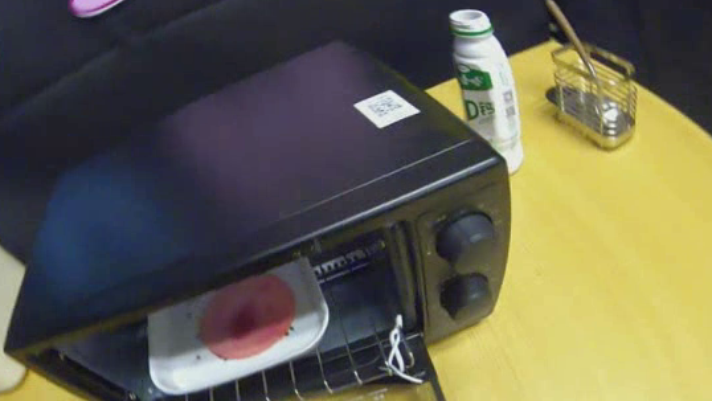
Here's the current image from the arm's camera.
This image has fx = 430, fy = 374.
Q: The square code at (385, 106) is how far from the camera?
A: 28.4 centimeters or so.
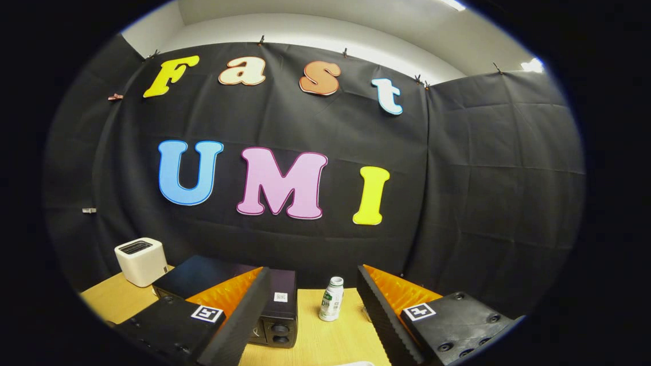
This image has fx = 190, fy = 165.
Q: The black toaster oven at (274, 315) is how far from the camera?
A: 25.7 centimeters or so.
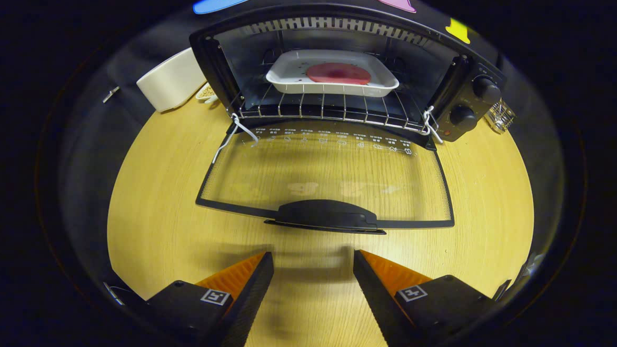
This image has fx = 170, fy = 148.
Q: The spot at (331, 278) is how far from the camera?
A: 14.7 centimeters or so.
